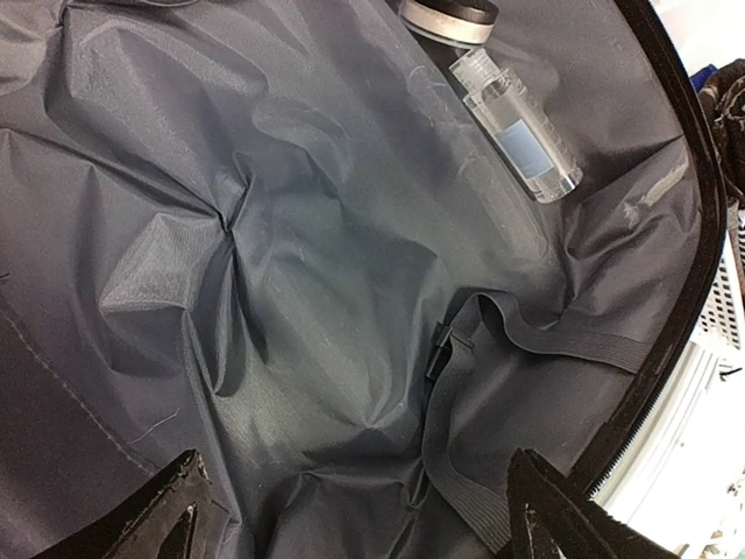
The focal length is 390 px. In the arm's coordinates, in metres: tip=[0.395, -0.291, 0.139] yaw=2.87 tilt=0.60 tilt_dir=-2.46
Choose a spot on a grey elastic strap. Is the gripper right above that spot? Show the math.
Grey elastic strap: pixel (524, 334)
Spot straight below the gripper: (284, 384)
Gap right in the picture ≈ 0.148 m
Gap up in the picture ≈ 0.018 m
Picture right, in the arm's axes = (cos(yaw), sin(yaw)) = (cos(2.87), sin(2.87)) = (-0.963, 0.268)
Picture up, in the arm's axes = (-sin(yaw), cos(yaw)) = (-0.268, -0.963)
Move = gap right * picture right + gap up * picture up = 0.148 * (-0.963, 0.268) + 0.018 * (-0.268, -0.963) = (-0.147, 0.022) m
Goal = tip + move = (0.395, -0.291) + (-0.147, 0.022) = (0.248, -0.269) m
Length of the move = sqrt((-0.147)^2 + 0.022^2) = 0.149 m
Lined up (within 0.02 m)? 0.149 >= 0.02, so no
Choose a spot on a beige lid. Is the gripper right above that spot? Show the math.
Beige lid: pixel (448, 14)
Spot straight below the gripper: (284, 384)
Gap right in the picture ≈ 0.081 m
Gap up in the picture ≈ 0.206 m
Picture right, in the arm's axes = (cos(yaw), sin(yaw)) = (cos(2.87), sin(2.87)) = (-0.963, 0.268)
Picture up, in the arm's axes = (-sin(yaw), cos(yaw)) = (-0.268, -0.963)
Move = gap right * picture right + gap up * picture up = 0.081 * (-0.963, 0.268) + 0.206 * (-0.268, -0.963) = (-0.133, -0.177) m
Goal = tip + move = (0.395, -0.291) + (-0.133, -0.177) = (0.262, -0.468) m
Length of the move = sqrt((-0.133)^2 + (-0.177)^2) = 0.221 m
Lined up (within 0.02 m)? 0.221 >= 0.02, so no
